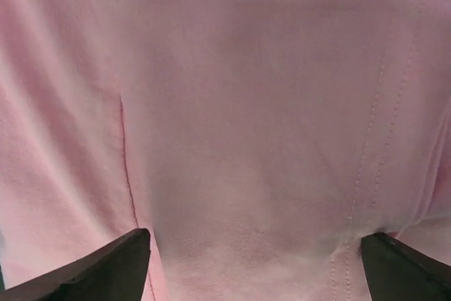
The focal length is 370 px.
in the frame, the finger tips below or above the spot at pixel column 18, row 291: above
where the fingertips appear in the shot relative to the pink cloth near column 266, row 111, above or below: below
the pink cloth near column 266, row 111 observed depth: 13 centimeters
